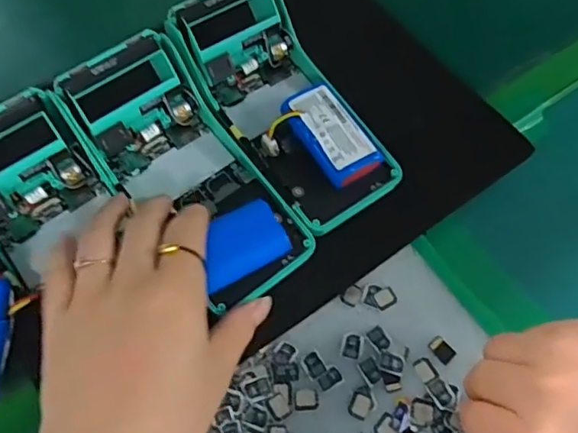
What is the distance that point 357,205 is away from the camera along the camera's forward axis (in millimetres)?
330

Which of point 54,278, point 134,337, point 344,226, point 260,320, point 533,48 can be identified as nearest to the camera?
point 134,337

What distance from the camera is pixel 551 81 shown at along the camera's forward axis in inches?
15.71

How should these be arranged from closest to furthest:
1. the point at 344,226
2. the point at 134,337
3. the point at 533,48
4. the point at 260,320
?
the point at 134,337 < the point at 260,320 < the point at 344,226 < the point at 533,48

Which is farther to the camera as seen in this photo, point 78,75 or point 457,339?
point 457,339

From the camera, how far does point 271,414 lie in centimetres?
31.3

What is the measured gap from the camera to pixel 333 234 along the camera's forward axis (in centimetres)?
32.7

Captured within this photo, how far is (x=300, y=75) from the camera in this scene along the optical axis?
37.8 cm

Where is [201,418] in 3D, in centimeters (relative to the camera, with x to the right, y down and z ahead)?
(-3.9, 8.9, 24.5)

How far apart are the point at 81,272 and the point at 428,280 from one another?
21.1 centimetres

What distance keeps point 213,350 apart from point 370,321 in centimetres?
11.7

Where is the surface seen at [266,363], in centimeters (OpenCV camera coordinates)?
(-1.4, 8.7, 32.5)

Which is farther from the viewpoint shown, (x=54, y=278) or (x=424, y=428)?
(x=424, y=428)

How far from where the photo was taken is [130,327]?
0.796ft

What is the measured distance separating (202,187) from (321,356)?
4.95 inches

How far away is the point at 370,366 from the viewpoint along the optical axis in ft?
1.07

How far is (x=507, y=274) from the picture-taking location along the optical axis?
1.849 feet

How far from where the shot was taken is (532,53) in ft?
2.37

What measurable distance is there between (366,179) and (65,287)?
0.18m

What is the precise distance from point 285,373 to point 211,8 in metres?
0.23

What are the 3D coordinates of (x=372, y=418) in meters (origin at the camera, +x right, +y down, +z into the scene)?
(0.047, 0.114, 0.314)

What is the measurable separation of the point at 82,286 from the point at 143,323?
0.04 metres

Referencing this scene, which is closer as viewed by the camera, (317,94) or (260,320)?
(260,320)
